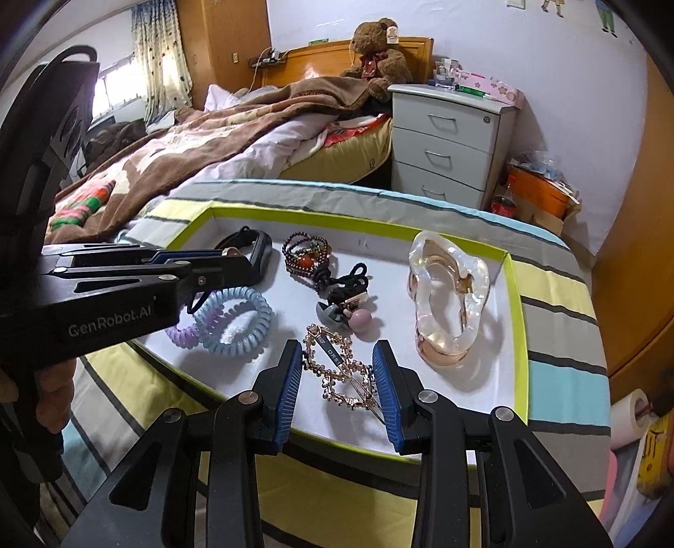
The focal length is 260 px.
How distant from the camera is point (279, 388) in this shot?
0.084m

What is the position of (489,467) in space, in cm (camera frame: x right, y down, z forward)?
(4.6, 5.6, 5.3)

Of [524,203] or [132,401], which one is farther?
[524,203]

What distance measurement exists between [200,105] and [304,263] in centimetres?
255.3

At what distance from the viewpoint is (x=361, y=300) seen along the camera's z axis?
0.165 metres

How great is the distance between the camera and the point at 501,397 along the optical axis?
4.70 inches

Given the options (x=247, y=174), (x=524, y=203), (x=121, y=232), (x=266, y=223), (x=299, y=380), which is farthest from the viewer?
(x=524, y=203)

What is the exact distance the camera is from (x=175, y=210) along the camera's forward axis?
311mm

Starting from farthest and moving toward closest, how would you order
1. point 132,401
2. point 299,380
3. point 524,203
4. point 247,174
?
1. point 524,203
2. point 247,174
3. point 132,401
4. point 299,380

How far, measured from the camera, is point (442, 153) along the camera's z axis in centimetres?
75.6

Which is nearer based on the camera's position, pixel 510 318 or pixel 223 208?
pixel 510 318

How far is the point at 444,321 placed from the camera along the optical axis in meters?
0.167

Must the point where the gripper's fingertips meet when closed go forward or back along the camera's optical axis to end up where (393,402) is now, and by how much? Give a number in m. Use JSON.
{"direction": "back", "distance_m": 0.051}

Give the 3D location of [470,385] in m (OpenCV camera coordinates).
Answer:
(0.082, 0.062, 0.134)

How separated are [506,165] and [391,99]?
539mm

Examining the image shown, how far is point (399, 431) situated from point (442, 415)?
0.047 feet

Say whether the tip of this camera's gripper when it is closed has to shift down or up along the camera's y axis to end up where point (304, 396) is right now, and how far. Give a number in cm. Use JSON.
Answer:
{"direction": "down", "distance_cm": 2.9}

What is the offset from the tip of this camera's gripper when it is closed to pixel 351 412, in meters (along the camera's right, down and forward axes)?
(0.008, 0.035, 0.002)

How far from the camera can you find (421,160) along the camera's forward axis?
835mm

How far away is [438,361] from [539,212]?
1.015 m

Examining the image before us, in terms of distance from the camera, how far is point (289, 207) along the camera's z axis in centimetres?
27.7

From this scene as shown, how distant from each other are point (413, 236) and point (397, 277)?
3.3cm

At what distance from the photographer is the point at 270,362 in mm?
154

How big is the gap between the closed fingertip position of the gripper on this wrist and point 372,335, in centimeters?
4.1

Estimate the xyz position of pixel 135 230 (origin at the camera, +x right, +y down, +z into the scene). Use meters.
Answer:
(-0.295, -0.077, 0.293)

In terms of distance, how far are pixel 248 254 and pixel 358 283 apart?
11.1 cm
